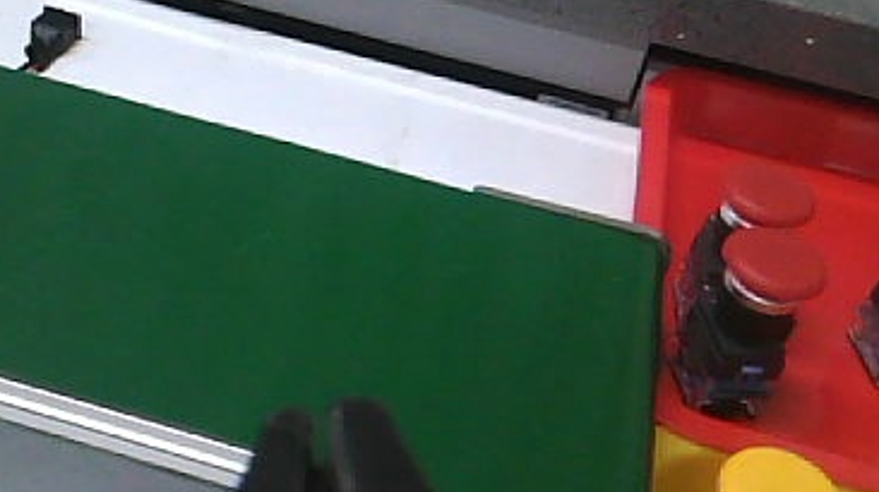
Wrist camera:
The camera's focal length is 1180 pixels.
Question: Can you tell whether the red cap at <769, 198> is broader than 0.02 m?
Answer: Yes.

Question: Camera distance of the red cap at <769, 198>? I need it in m.
Answer: The red cap at <769, 198> sits about 0.47 m away.

